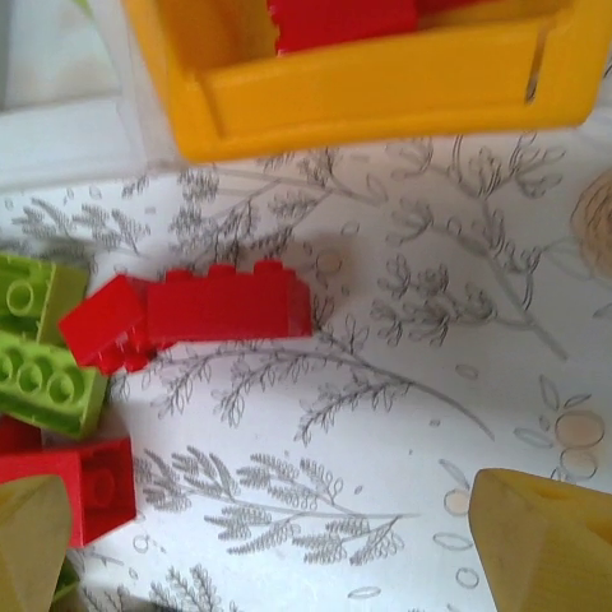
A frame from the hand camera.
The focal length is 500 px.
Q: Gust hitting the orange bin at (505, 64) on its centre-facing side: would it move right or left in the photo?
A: right
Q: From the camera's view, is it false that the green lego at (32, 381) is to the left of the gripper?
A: no
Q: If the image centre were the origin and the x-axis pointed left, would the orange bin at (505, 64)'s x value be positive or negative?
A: negative
